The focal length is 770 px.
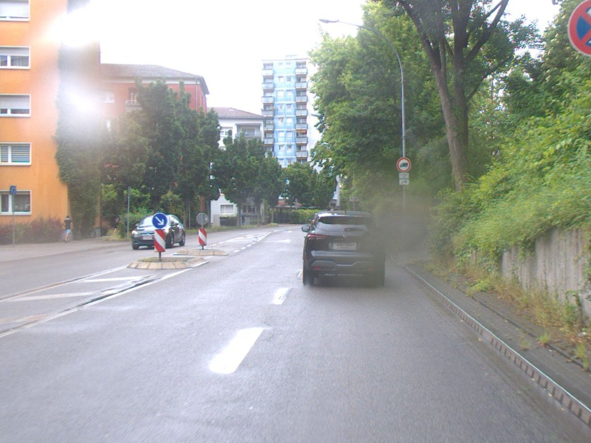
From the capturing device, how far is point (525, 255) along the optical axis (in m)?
11.4

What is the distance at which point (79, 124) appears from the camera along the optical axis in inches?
1965

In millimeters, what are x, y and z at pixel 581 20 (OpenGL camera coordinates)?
(2981, 2003, -7821)

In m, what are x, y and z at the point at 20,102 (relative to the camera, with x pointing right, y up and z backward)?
(-16.54, 6.85, -48.23)

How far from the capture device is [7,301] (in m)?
13.8

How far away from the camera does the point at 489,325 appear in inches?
390

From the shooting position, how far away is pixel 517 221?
37.4 feet

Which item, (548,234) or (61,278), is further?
(61,278)

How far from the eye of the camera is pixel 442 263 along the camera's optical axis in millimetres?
18117

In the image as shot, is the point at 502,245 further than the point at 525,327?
Yes

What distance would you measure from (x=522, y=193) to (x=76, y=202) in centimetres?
3986

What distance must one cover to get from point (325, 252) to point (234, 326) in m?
5.80

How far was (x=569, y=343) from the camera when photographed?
795cm

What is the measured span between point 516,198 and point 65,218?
3901 cm

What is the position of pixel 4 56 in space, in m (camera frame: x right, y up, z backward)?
(-17.55, 9.57, -48.33)

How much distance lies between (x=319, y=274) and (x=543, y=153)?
5254 millimetres

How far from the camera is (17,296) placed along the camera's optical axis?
46.8ft

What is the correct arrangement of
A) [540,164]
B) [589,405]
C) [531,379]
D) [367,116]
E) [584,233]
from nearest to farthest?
[589,405], [531,379], [584,233], [540,164], [367,116]

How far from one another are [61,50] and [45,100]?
3.03m

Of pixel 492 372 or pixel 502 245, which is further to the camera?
pixel 502 245

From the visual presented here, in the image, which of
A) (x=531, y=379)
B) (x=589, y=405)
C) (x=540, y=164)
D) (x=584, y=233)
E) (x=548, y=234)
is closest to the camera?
(x=589, y=405)

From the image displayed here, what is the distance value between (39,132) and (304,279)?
36273 mm

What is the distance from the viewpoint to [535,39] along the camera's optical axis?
7918mm
